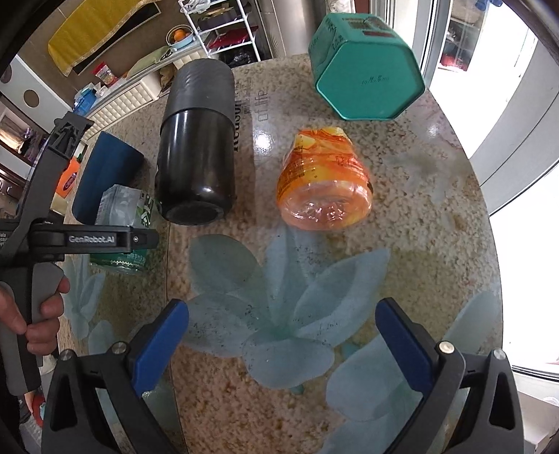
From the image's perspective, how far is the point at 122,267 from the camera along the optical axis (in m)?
0.164

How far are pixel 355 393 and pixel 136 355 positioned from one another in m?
0.157

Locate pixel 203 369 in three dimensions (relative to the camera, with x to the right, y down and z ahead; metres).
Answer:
(-0.068, 0.126, 0.161)

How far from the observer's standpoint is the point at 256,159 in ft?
0.701

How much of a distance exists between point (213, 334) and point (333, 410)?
12.0cm

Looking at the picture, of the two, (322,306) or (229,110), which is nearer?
(322,306)

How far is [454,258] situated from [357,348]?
0.365ft

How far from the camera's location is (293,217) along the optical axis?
0.507ft

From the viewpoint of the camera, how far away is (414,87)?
14.8cm

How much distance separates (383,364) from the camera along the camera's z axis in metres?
0.134

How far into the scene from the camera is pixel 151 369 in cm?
6.4

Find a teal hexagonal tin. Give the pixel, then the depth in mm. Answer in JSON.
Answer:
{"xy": [365, 65], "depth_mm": 138}

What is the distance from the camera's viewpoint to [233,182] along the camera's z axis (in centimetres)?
17.4

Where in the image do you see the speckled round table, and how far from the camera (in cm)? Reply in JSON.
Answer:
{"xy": [408, 243], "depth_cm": 16.0}

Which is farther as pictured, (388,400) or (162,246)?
(162,246)

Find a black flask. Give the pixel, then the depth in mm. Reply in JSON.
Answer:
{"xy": [196, 145], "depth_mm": 153}

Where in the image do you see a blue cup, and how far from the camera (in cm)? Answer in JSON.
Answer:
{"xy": [107, 174], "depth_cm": 20.6}

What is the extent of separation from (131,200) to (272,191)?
0.136 m

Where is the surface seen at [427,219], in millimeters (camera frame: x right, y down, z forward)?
(127, -7, 161)

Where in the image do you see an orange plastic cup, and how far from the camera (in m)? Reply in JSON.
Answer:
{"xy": [323, 181], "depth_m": 0.121}

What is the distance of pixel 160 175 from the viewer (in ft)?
0.497

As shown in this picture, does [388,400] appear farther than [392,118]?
No
